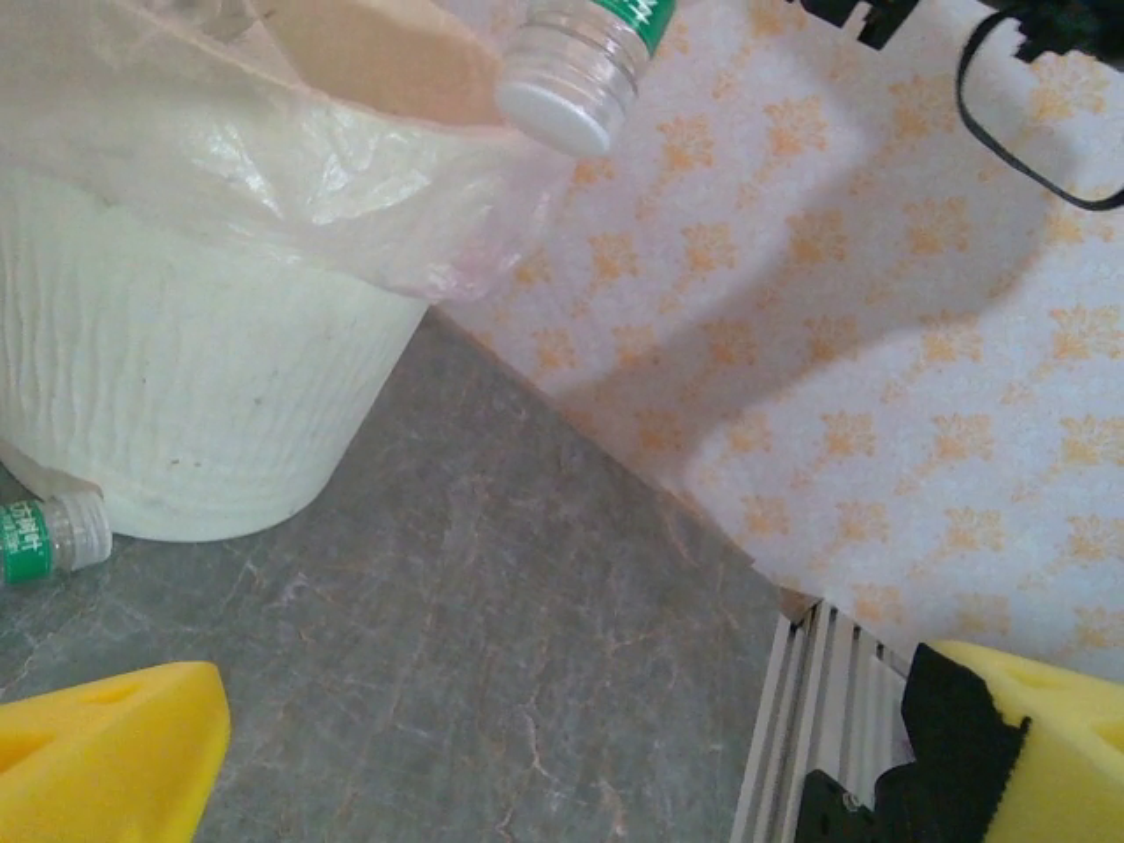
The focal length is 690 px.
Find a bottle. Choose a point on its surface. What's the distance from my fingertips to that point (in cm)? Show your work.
Where the fingertips would meet: at (562, 678), depth ≈ 9.4 cm
Bottle: at (580, 57), depth ≈ 19.0 cm
Forward = object depth − fingertip depth = 19.0 − 9.4 = 9.6 cm
Right of the fingertips ≈ 0.6 cm
Down from the fingertips ≈ -13.6 cm
Straight-line distance = √(forward² + right² + down²) = √(9.6² + 0.6² + (-13.6)²) = 16.7 cm
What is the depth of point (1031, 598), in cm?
63.3
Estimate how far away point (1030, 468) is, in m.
0.59
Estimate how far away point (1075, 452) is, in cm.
57.4
